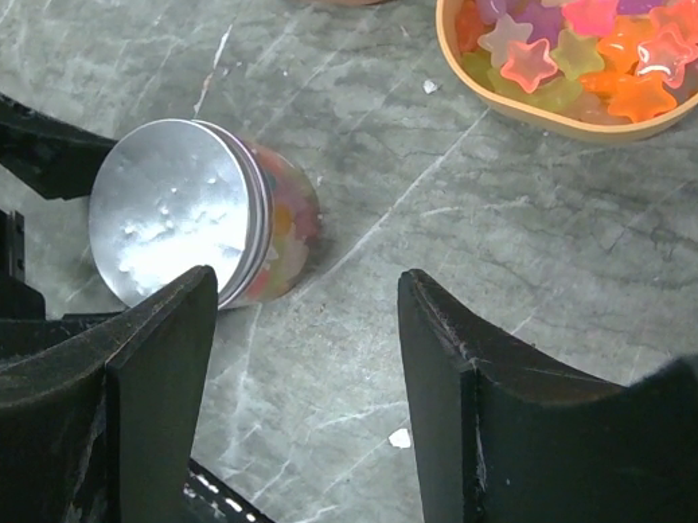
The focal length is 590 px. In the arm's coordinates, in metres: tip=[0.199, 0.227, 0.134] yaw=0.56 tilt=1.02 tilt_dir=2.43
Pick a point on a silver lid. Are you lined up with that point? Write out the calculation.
Silver lid: pixel (170, 202)
Where the gripper would land, going straight down: (436, 270)
Offset right in the picture ≈ -0.091 m
Offset up in the picture ≈ 0.028 m
Picture right, in the arm's axes = (cos(yaw), sin(yaw)) = (cos(0.56), sin(0.56)) = (0.847, 0.531)
Picture up, in the arm's axes = (-sin(yaw), cos(yaw)) = (-0.531, 0.847)
Move = offset right × picture right + offset up × picture up = -0.091 × (0.847, 0.531) + 0.028 × (-0.531, 0.847) = (-0.092, -0.025) m
Goal = tip + move = (0.199, 0.227) + (-0.092, -0.025) = (0.107, 0.202) m
Length of the move = √((-0.092)² + (-0.025)²) = 0.095 m
Lined up (within 0.02 m)? 0.095 ≥ 0.02, so no
